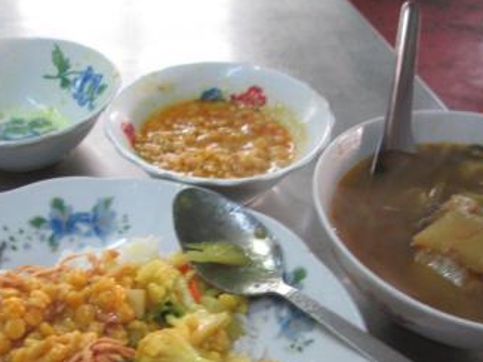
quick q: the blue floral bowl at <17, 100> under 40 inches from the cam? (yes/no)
Yes.
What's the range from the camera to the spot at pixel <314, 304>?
14.5 inches.
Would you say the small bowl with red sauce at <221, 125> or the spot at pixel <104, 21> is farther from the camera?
The spot at pixel <104, 21>.
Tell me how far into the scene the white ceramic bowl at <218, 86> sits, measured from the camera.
19.9 inches.
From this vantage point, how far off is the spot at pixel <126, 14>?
26.4 inches.
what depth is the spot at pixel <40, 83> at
20.9 inches.
